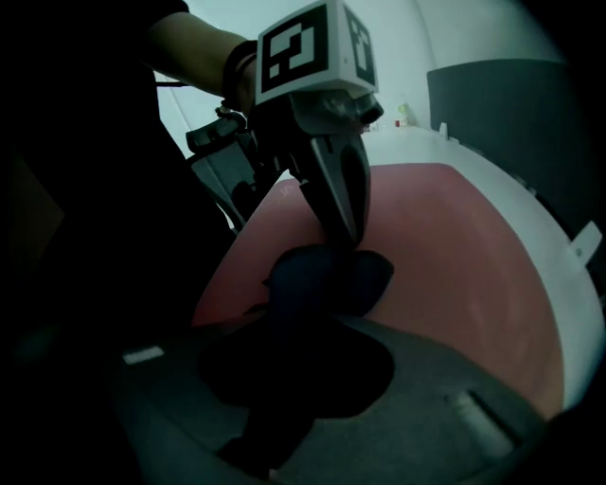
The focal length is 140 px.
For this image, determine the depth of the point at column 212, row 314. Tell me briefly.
Close to 0.132 metres.

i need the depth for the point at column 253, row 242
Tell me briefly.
0.195 metres or so.

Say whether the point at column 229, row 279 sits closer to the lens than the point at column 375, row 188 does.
Yes.

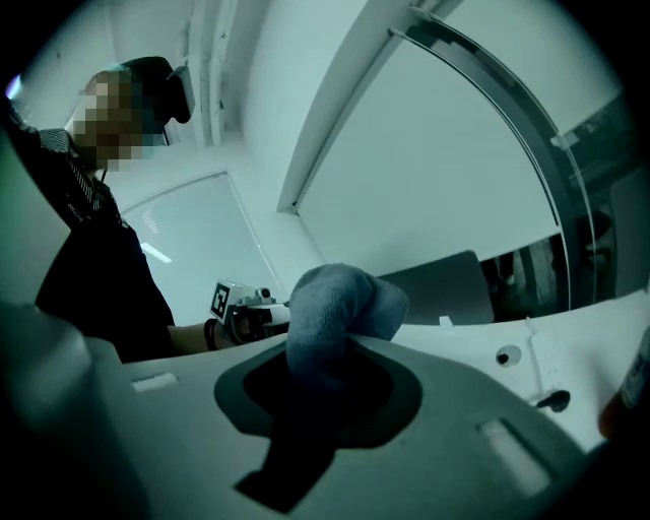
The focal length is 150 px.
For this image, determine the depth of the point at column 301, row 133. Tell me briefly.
Close to 0.640 metres.

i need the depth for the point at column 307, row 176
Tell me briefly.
1.008 metres or so.

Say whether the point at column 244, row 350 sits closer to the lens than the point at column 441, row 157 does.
Yes.

